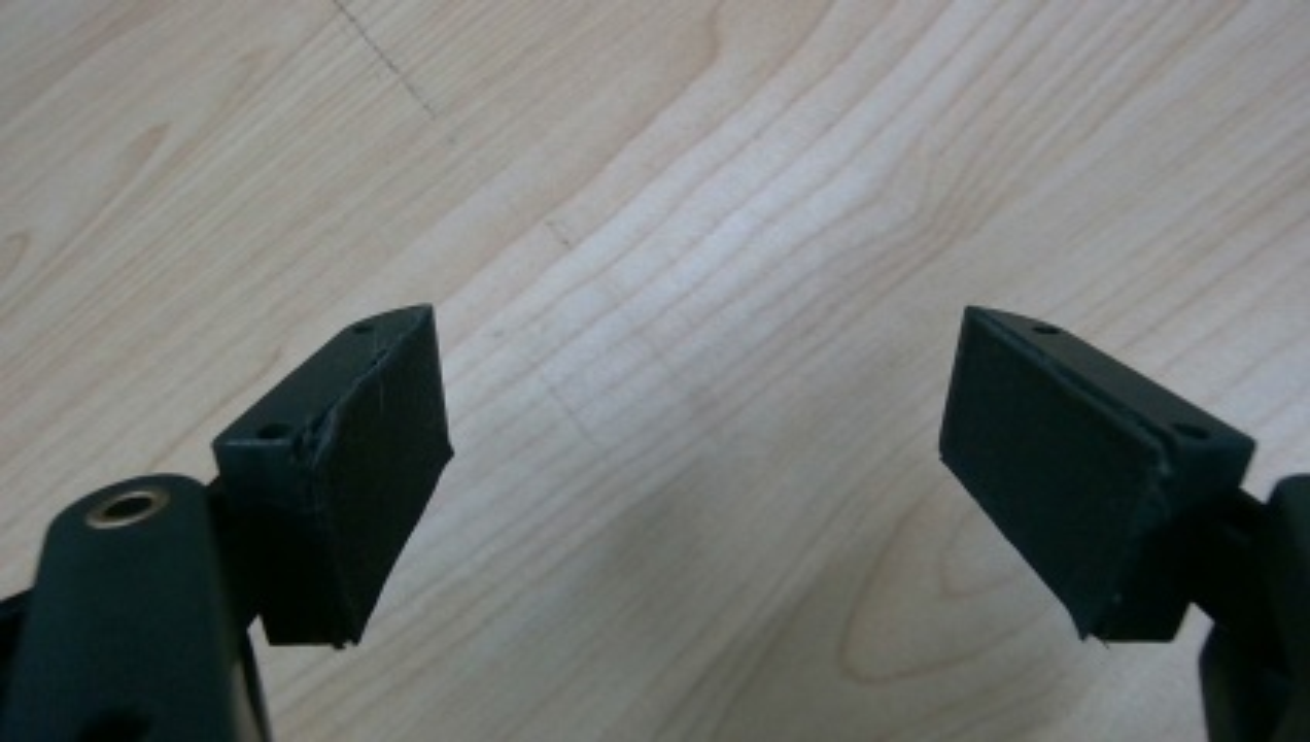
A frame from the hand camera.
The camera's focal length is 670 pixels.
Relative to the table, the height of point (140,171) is 0.00 m.
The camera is 0.13 m above the table.
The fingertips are 0.03 m off the table.
